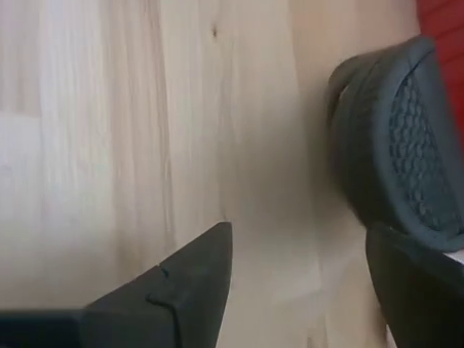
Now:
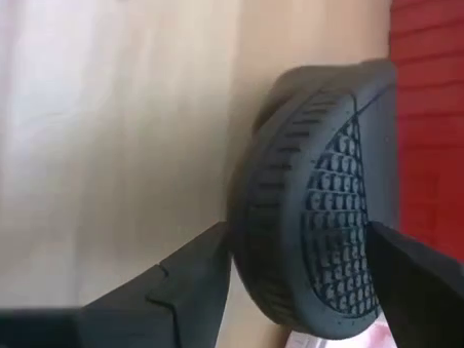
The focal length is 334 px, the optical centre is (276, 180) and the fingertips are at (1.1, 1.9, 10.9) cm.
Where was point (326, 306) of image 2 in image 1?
[421, 221]
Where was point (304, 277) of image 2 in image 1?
[400, 192]
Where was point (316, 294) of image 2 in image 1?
[411, 208]
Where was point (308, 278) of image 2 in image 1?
[403, 193]
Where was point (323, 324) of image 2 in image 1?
[420, 235]
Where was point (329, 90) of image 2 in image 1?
[383, 60]
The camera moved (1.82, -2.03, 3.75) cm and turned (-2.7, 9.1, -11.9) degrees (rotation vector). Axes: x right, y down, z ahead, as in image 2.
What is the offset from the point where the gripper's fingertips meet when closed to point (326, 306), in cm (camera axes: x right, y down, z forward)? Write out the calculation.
Match in image 1: (421, 221)
Lens distortion: small
With the camera's turn undone = (421, 221) rotated by (2.7, -9.1, 11.9) degrees = (352, 226)
Disparity in y = 226 - 306 = -80 px
Pixels from centre = 226 - 180 = 46 px
Depth = (focal length × move down - pixels from centre × move ahead) / disparity = (334 × (-2.03) - 46 × 3.75) / (-80) = (-678.02 - 172.5) / (-80) = -850.52 / (-80) = 10.6 cm
Right of the camera = (x - centre x) × depth / focal length = (326 - 276) × 10.6 / 334 = 1.6 cm
Down from the camera = (y - centre y) × depth / focal length = (306 - 180) × 10.6 / 334 = 4.0 cm
Offset = (right, down, depth) - fingertips = (1.6, 4.0, 10.6) - (1.1, 1.9, 10.9) = (0.5, 2.1, -0.3) cm
Would the fingertips close on that exact spot? no
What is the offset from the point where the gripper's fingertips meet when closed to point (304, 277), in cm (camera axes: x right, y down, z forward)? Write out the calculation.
Match in image 1: (400, 192)
Lens distortion: small
With the camera's turn undone = (400, 192) rotated by (2.7, -9.1, 11.9) degrees = (339, 195)
Disparity in y = 195 - 277 = -82 px
Pixels from centre = 195 - 180 = 15 px
Depth = (focal length × move down - pixels from centre × move ahead) / disparity = (334 × (-2.03) - 15 × 3.75) / (-82) = (-678.02 - 56.25) / (-82) = -734.27 / (-82) = 9.0 cm
Right of the camera = (x - centre x) × depth / focal length = (304 - 276) × 9.0 / 334 = 0.8 cm
Down from the camera = (y - centre y) × depth / focal length = (277 - 180) × 9.0 / 334 = 2.6 cm
Offset = (right, down, depth) - fingertips = (0.8, 2.6, 9.0) - (1.1, 1.9, 10.9) = (-0.3, 0.7, -1.9) cm
Would the fingertips close on that exact spot? yes
